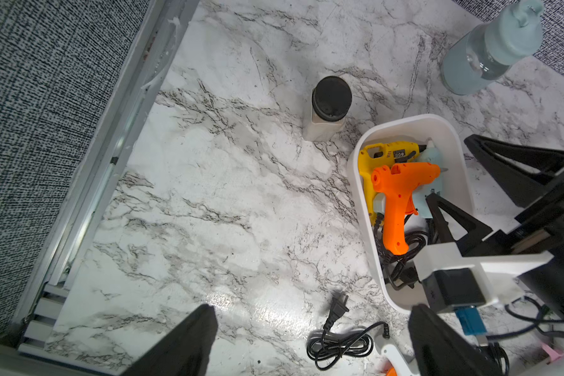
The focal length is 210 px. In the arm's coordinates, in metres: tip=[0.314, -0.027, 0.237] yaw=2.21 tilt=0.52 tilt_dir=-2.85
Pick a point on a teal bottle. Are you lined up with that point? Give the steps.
Teal bottle: pixel (506, 40)
Spot straight below the gripper: (280, 232)
Offset right in the image ≈ 0.278 m
Offset up in the image ≈ 0.235 m
Image right, in the arm's axes = (cos(yaw), sin(yaw)) = (cos(2.21), sin(2.21)) = (-0.597, 0.803)
Image up, in the arm's axes = (-sin(yaw), cos(yaw)) = (-0.803, -0.597)
Move = offset right × image right + offset up × image up = 0.278 × (-0.597, 0.803) + 0.235 × (-0.803, -0.597) = (-0.355, 0.083) m
Goal = tip + move = (0.314, -0.027) + (-0.355, 0.083) = (-0.041, 0.056) m
Length of the move = √((-0.355)² + 0.083²) = 0.365 m
Lined up (within 0.02 m)? 0.365 ≥ 0.02, so no
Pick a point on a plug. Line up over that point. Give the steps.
Plug: pixel (339, 308)
Spot straight below the gripper: (280, 232)
Offset right in the image ≈ 0.086 m
Offset up in the image ≈ -0.107 m
Image right, in the arm's axes = (cos(yaw), sin(yaw)) = (cos(2.21), sin(2.21)) = (-0.597, 0.803)
Image up, in the arm's axes = (-sin(yaw), cos(yaw)) = (-0.803, -0.597)
Move = offset right × image right + offset up × image up = 0.086 × (-0.597, 0.803) + (-0.107) × (-0.803, -0.597) = (0.035, 0.133) m
Goal = tip + move = (0.314, -0.027) + (0.035, 0.133) = (0.349, 0.106) m
Length of the move = √(0.035² + 0.133²) = 0.138 m
Already lined up (within 0.02 m)? 0.138 ≥ 0.02, so no
